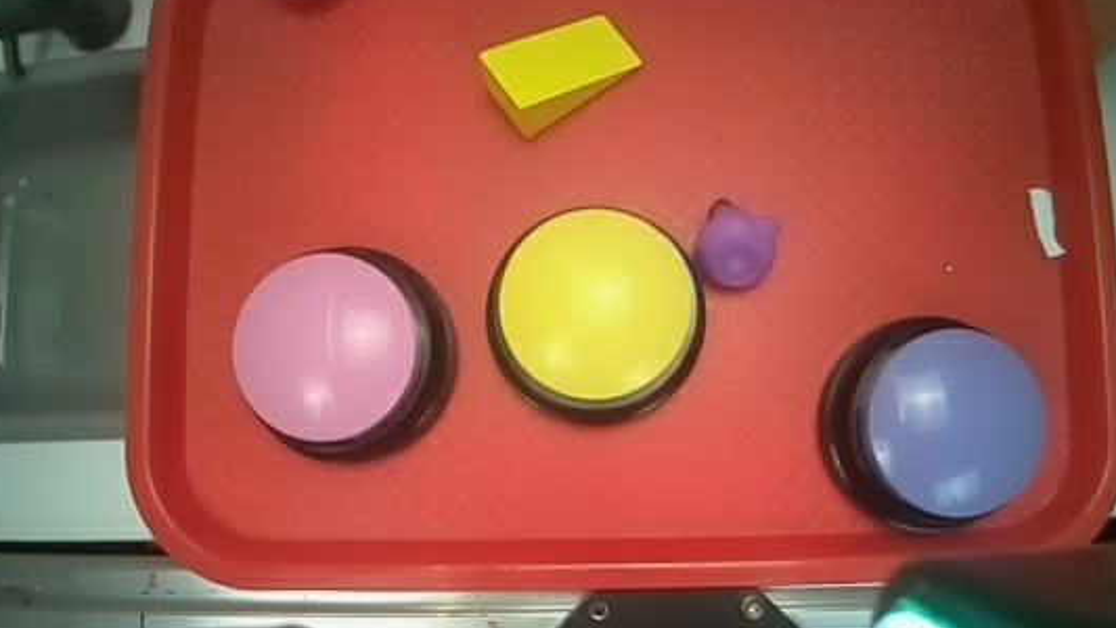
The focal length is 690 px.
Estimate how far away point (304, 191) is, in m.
0.285
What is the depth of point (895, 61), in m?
0.293
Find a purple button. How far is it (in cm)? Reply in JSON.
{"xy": [949, 419], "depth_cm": 25.0}
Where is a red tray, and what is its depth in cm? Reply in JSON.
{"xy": [888, 97], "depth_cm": 29.2}
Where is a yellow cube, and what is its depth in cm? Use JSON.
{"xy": [558, 70], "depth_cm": 27.5}
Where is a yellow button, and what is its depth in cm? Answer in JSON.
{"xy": [595, 306], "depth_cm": 24.9}
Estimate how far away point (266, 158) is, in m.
0.285
